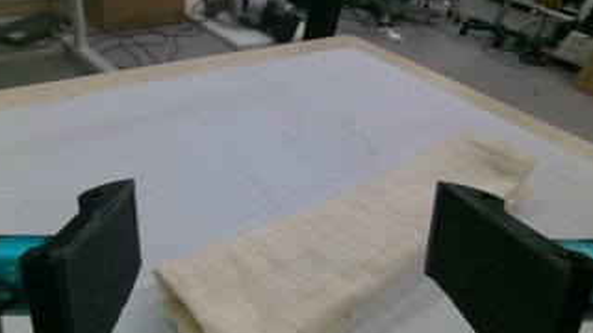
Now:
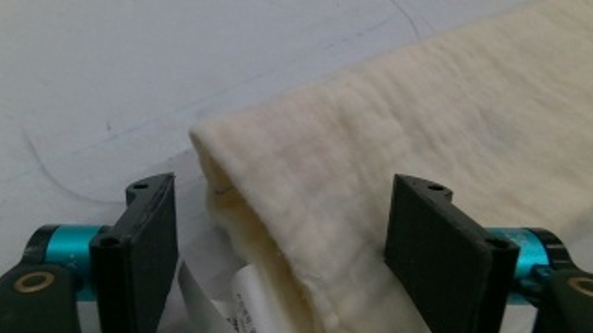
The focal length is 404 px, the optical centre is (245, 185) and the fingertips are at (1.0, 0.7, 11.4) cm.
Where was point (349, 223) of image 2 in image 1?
[235, 307]
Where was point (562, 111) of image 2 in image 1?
[346, 247]
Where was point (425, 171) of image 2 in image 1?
[278, 279]
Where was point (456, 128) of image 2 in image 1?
[294, 258]
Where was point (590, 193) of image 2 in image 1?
[358, 285]
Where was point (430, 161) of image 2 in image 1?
[281, 275]
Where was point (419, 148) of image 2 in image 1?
[274, 269]
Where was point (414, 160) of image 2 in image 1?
[272, 274]
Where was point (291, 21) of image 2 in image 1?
[210, 211]
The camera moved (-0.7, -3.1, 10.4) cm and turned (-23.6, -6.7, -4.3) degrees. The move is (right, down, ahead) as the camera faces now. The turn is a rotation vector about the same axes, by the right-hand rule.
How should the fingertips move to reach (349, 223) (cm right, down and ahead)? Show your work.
Match in image 1: (235, 307)
Lens distortion: small
With the camera's turn undone = (235, 307) rotated by (23.6, 6.7, 4.3) degrees = (280, 138)
Parallax in y = 138 - 223 = -85 px
Pixels from centre = 138 - 185 = -47 px
Depth = (focal length * move down - pixels from centre * move ahead) / parallax = (404 * (-3.1) - (-47) * 10.4) / (-85) = (-1252.4 - (-488.8)) / (-85) = -763.6 / (-85) = 9.0 cm
Right of the camera = (x - centre x) * depth / focal length = (349 - 245) * 9.0 / 404 = 2.3 cm
Down from the camera = (y - centre y) * depth / focal length = (223 - 185) * 9.0 / 404 = 0.8 cm
From the fingertips = (right, down, depth) - fingertips = (2.3, 0.8, 9.0) - (1.0, 0.7, 11.4) = (1.3, 0.1, -2.4) cm
Between the fingers? yes
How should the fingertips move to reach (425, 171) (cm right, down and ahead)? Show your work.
Match in image 1: (278, 279)
Lens distortion: small
With the camera's turn undone = (278, 279) rotated by (23.6, 6.7, 4.3) degrees = (325, 114)
Parallax in x = 325 - 425 = -100 px
Pixels from centre = 325 - 245 = 80 px
Depth = (focal length * move right - pixels from centre * move ahead) / parallax = (404 * (-0.7) - 80 * 10.4) / (-100) = (-282.8 - 832) / (-100) = -1114.8 / (-100) = 11.1 cm
Right of the camera = (x - centre x) * depth / focal length = (425 - 245) * 11.1 / 404 = 4.9 cm
Down from the camera = (y - centre y) * depth / focal length = (171 - 185) * 11.1 / 404 = -0.4 cm
From the fingertips = (right, down, depth) - fingertips = (4.9, -0.4, 11.1) - (1.0, 0.7, 11.4) = (3.9, -1.1, -0.3) cm
Between the fingers? maybe
